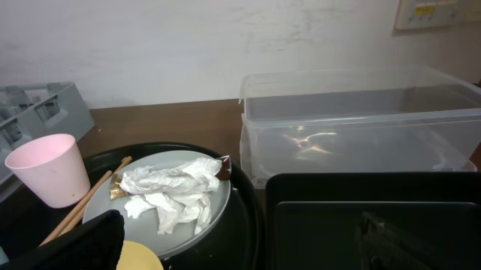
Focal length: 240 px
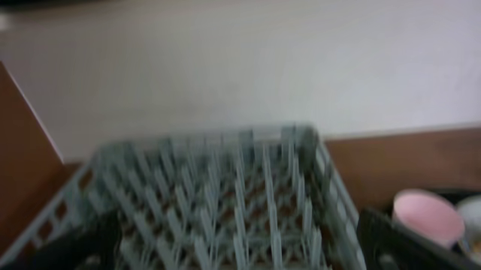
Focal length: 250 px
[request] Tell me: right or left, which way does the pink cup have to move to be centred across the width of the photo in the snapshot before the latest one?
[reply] right
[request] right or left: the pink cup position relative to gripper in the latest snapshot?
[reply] right
